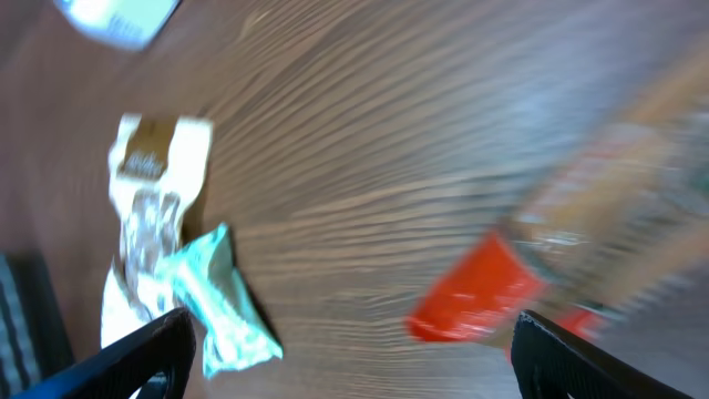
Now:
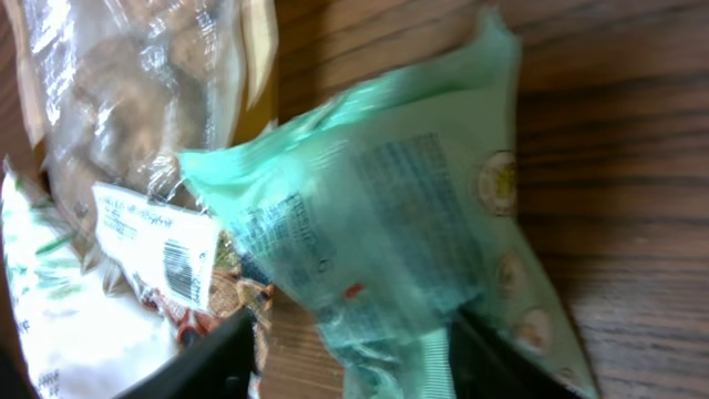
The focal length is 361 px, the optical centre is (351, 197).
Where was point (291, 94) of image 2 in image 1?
[192, 236]
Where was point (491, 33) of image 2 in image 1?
[226, 225]
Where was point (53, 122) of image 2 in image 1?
[125, 244]
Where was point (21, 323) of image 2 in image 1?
[103, 320]
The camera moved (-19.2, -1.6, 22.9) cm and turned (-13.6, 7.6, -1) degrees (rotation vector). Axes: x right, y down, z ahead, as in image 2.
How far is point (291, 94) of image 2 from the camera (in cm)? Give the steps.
Match in image 1: (192, 236)
Lens distortion: small
With the camera's turn undone = (192, 236) rotated by (13.6, -7.6, 1) degrees = (130, 146)
Parallax in x = 130 − 291 = -161 px
Pixels from centre = 130 − 351 = -221 px
Depth = (focal length × move right − pixels from centre × move ahead) ÷ parallax = (361 × (-19.2) − (-221) × 22.9) ÷ (-161) = (-6931.2 − (-5060.9)) ÷ (-161) = -1870.3 ÷ (-161) = 11.6 cm
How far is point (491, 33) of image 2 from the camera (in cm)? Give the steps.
Match in image 1: (226, 225)
Lens distortion: small
With the camera's turn undone = (226, 225) rotated by (13.6, -7.6, 1) degrees = (168, 135)
Parallax in x = 168 − 491 = -323 px
Pixels from centre = 168 − 351 = -183 px
Depth = (focal length × move right − pixels from centre × move ahead) ÷ parallax = (361 × (-19.2) − (-183) × 22.9) ÷ (-323) = (-6931.2 − (-4190.7)) ÷ (-323) = -2740.5 ÷ (-323) = 8.5 cm
